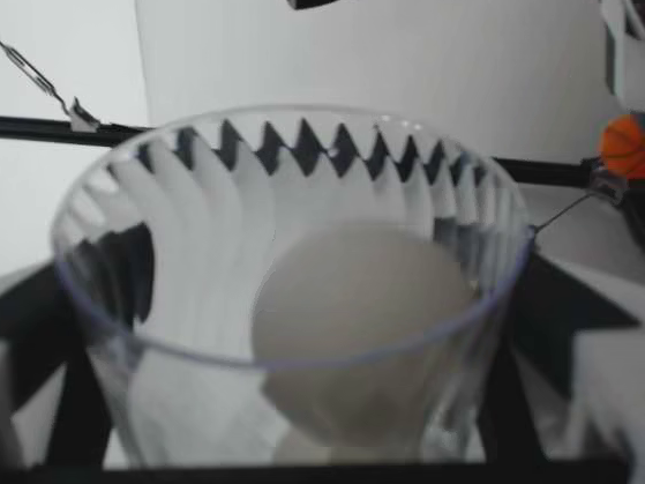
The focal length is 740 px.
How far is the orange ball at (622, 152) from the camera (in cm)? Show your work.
True size ≈ 5.9 cm
Opposite edges: (622, 117), (622, 176)
Size in pixels = 176 - 117 = 59 px
Distance from the camera = focal length * true size / size in pixels = 740 * 5.9 / 59 = 74.0 cm
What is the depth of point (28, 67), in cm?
84.1
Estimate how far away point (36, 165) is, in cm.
91.5
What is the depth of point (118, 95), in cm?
85.0
